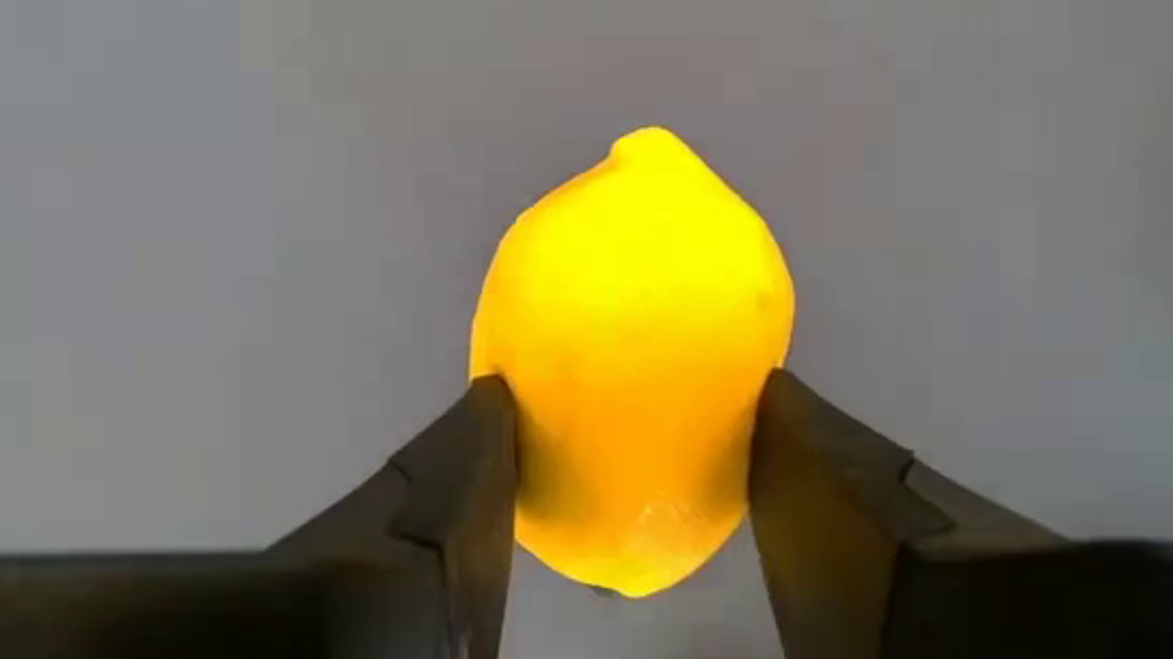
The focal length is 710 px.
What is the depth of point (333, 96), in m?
0.153
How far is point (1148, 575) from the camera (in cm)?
3.8
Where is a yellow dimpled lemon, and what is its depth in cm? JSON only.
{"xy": [634, 314], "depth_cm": 8.9}
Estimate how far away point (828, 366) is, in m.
0.158
